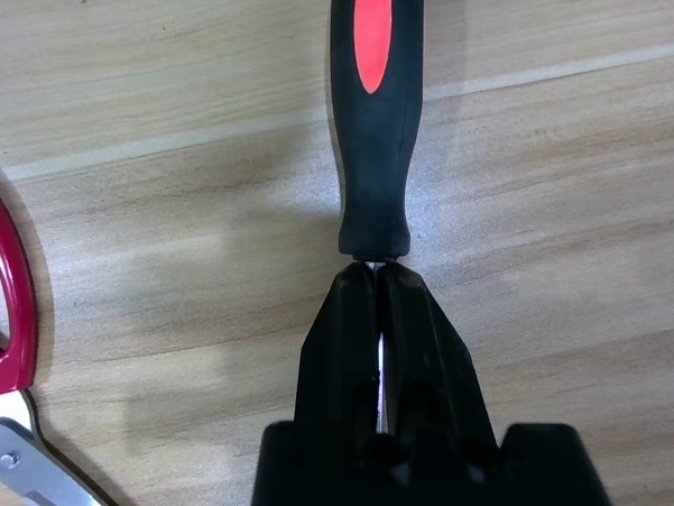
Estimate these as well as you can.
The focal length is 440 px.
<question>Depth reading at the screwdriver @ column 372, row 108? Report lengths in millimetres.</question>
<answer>105</answer>
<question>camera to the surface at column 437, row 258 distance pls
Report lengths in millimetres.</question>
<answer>124</answer>
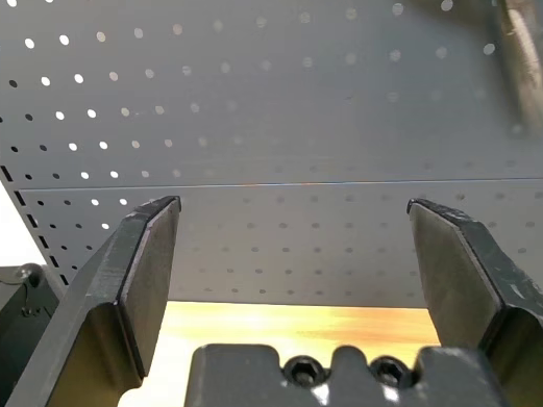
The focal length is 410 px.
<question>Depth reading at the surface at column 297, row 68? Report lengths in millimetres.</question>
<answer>229</answer>
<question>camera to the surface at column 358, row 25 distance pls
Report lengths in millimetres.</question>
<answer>212</answer>
